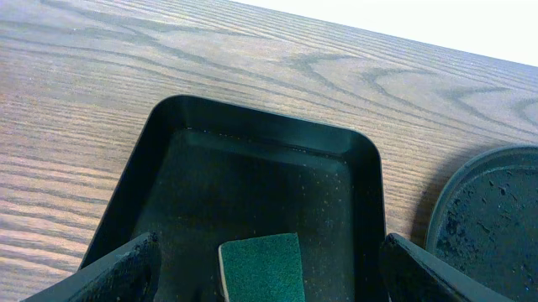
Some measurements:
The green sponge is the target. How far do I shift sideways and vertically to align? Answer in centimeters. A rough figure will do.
Left 1cm, down 7cm.

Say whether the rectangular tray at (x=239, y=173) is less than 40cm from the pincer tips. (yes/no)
Yes.

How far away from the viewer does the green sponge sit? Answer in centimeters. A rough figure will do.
Approx. 18cm.

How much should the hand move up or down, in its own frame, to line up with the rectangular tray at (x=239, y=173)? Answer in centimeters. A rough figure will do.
Down 5cm.

